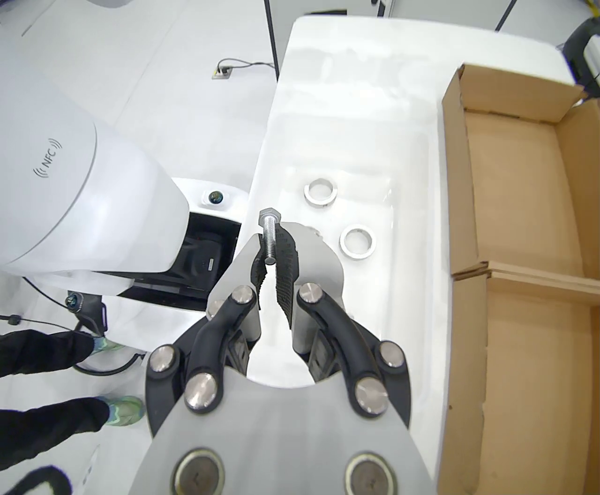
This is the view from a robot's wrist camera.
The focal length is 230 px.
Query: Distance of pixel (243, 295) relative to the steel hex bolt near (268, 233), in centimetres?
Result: 4.8
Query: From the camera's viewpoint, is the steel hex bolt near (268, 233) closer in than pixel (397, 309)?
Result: yep
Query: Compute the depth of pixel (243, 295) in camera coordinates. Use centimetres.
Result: 8.7
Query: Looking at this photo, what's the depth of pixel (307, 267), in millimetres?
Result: 100
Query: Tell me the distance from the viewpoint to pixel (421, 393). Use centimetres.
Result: 25.9
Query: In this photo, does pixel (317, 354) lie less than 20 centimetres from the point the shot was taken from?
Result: yep
